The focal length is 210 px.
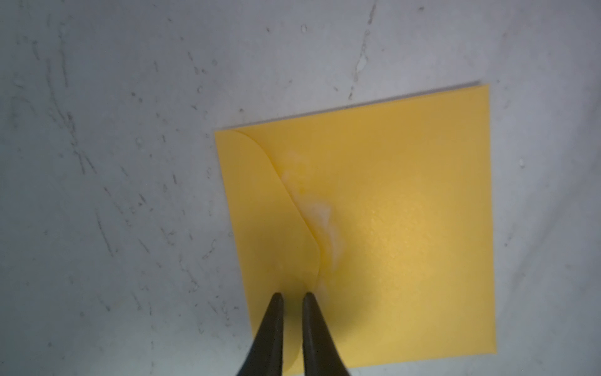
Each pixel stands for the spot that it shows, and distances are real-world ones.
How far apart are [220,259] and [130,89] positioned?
8.0cm

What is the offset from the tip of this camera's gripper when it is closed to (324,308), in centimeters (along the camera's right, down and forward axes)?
(1.3, 0.3, 0.2)

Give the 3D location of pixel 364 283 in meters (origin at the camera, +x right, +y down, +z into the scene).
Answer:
(0.031, 0.042, 0.095)

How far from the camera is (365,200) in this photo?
0.091 metres

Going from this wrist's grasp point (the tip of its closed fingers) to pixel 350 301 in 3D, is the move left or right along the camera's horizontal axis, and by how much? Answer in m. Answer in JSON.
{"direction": "right", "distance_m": 0.025}

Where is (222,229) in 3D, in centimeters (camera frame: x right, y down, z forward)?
(-3.3, 1.9, 9.6)

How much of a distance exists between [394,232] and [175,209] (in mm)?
98

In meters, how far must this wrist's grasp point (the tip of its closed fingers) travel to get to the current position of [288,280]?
0.010

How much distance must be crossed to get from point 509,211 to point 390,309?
0.065 meters

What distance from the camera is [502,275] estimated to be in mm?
93

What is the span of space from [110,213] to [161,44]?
0.245 ft

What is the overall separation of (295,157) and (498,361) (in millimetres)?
129

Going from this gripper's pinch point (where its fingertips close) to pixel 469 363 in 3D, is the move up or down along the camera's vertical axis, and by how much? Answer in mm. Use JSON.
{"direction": "down", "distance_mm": 27}

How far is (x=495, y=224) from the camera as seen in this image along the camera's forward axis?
9.0 cm

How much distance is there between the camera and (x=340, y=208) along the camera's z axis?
9.2 centimetres

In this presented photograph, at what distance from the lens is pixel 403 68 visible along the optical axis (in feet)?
0.279

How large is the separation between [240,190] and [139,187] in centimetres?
4.6

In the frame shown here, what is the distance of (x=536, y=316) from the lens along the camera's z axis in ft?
0.309

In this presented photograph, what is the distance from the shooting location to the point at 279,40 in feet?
0.282

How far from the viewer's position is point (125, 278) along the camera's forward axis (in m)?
0.101

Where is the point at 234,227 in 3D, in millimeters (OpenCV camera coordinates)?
(-27, 18, 95)

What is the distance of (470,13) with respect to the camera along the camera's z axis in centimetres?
8.2
